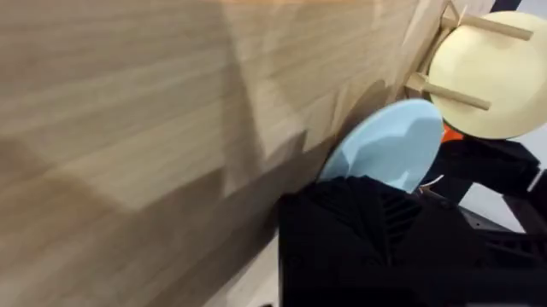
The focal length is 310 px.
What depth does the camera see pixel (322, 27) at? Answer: 106 mm
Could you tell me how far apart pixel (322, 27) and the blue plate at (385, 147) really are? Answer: 117 mm
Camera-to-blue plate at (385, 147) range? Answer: 201 mm
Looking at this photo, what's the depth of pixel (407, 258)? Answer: 128 mm
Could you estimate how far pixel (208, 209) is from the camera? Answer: 99 mm
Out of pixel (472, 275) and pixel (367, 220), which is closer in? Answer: pixel (472, 275)
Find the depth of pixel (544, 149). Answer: 1458 mm
